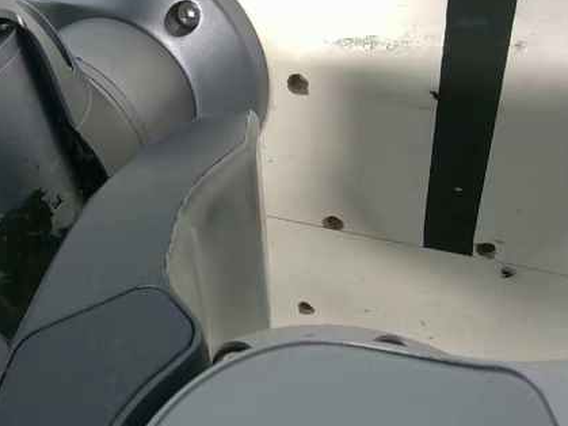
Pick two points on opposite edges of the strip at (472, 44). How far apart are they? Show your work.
Actual size: about 2.0 cm
Opposite edges: (443, 39), (508, 50)
Size in the image = sqrt((508 - 443)^2 + (50 - 39)^2) = 66 px
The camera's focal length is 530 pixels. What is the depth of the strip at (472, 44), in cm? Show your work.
Distance = focal length * actual size / size in the image = 530 * 2.0 / 66 = 16.1 cm
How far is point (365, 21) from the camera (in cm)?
18.2
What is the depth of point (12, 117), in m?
0.125
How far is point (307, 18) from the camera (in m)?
0.189
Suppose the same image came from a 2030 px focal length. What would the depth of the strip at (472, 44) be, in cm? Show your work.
Distance = focal length * actual size / size in the image = 2030 * 2.0 / 66 = 61.5 cm
